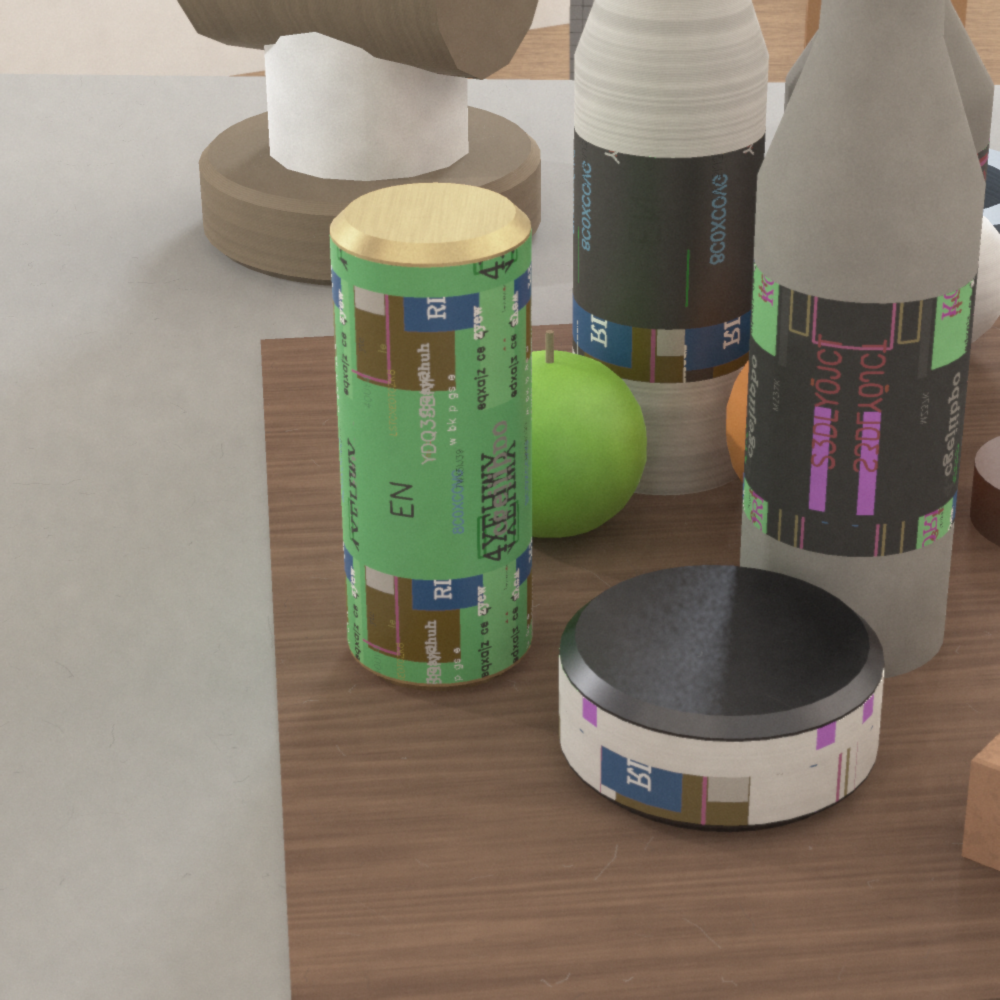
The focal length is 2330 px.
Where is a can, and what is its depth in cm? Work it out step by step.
Position in the image: (720, 697)
Edges: (559, 698), (881, 698)
Apparent size = 881 - 559 = 322 px
True size ≈ 8.3 cm
Distance from the camera = focal length · true size / apparent size = 2330 · 8.3 / 322 = 60.1 cm
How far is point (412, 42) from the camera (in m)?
0.886
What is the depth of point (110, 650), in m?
0.677
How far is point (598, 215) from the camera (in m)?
0.726
